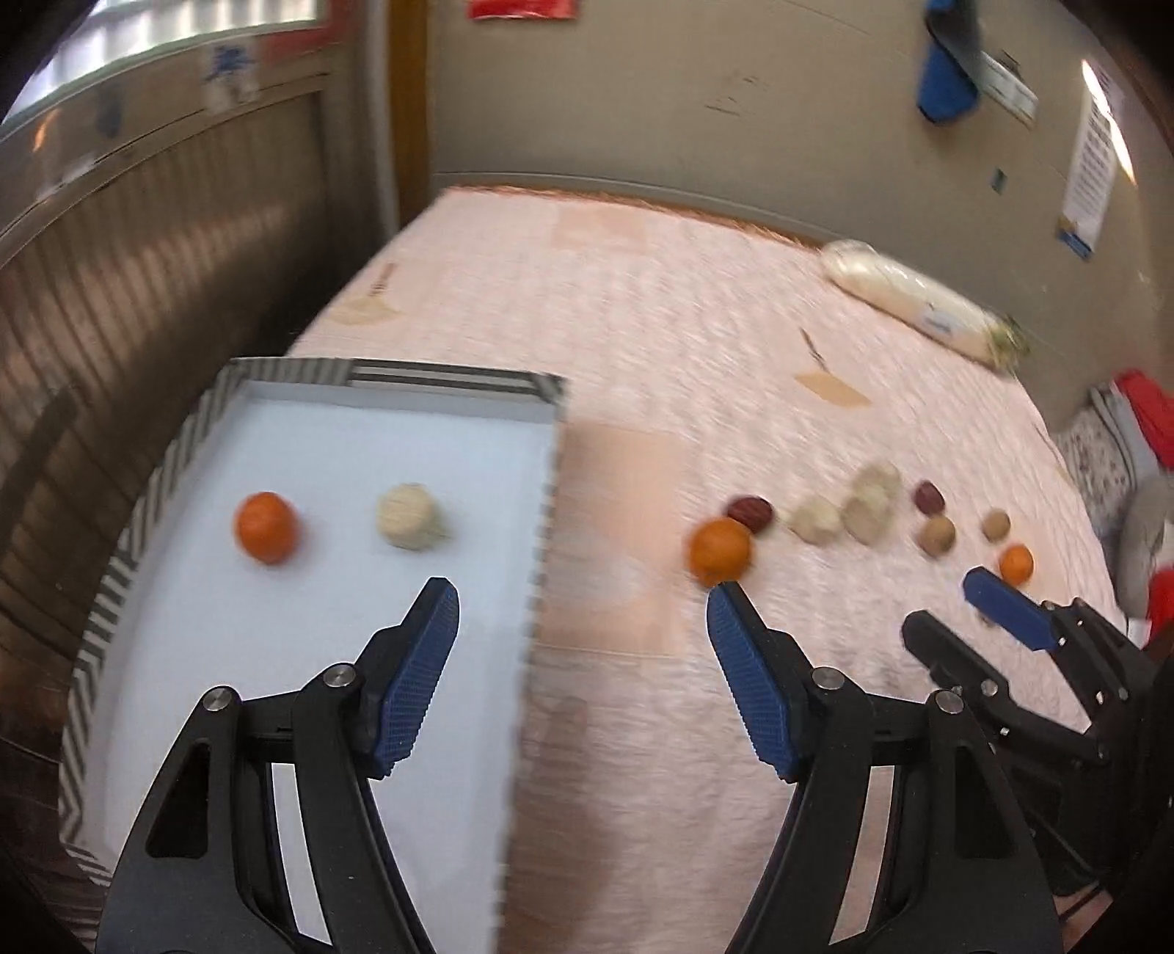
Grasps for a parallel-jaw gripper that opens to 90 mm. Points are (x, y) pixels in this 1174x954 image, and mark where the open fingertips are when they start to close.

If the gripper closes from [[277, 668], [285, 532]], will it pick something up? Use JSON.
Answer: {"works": false, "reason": "finger_hits_object"}

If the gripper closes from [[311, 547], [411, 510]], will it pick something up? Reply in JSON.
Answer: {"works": false, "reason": "misses"}

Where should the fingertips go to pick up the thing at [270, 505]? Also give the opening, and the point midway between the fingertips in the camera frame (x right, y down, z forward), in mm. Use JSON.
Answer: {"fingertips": [[237, 572], [309, 500]], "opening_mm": 56, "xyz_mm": [-155, 29, 188]}

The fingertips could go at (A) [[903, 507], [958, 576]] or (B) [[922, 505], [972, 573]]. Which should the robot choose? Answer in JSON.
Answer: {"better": "A", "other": "slips"}

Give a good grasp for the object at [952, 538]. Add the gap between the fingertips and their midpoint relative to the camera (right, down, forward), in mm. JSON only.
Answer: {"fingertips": [[912, 513], [949, 571]], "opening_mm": 48, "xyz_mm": [229, 41, 228]}

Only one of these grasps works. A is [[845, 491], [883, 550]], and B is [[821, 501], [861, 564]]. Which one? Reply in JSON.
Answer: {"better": "A", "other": "slips"}

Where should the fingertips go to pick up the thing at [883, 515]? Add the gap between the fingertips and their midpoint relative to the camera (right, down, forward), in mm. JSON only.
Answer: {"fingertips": [[838, 492], [883, 553]], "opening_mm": 47, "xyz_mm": [166, 25, 230]}

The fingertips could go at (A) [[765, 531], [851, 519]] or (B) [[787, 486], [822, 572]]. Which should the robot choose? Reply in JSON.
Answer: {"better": "B", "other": "blocked"}

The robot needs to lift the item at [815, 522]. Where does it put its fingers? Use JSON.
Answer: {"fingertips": [[782, 497], [841, 556]]}

